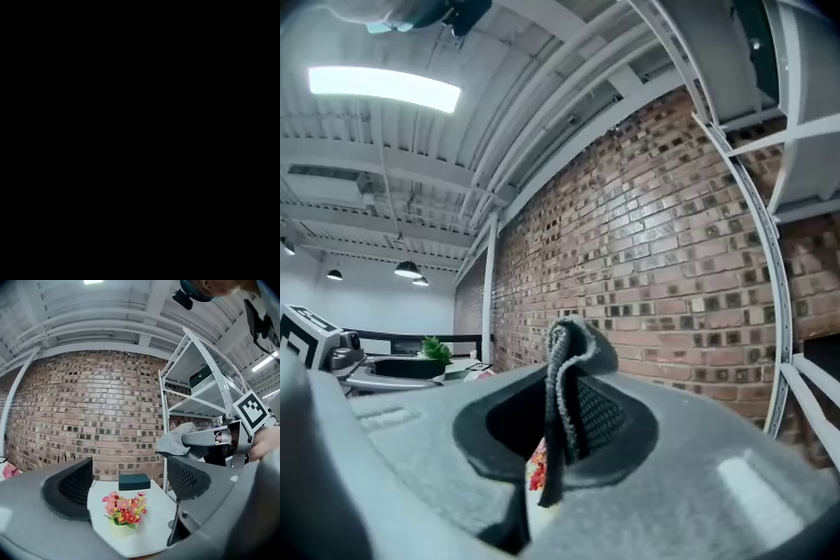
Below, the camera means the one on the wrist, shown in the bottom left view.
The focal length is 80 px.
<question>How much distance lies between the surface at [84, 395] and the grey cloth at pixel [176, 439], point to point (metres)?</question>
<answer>0.892 metres.</answer>
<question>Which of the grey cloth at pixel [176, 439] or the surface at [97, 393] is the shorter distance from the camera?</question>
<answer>The grey cloth at pixel [176, 439].</answer>
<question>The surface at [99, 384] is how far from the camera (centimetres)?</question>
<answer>78.4 centimetres.</answer>
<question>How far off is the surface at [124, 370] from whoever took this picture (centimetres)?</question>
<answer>90.1 centimetres.</answer>
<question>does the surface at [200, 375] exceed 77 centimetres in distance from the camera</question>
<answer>No.</answer>
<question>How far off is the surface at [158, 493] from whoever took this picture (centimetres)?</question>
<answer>47.8 centimetres.</answer>
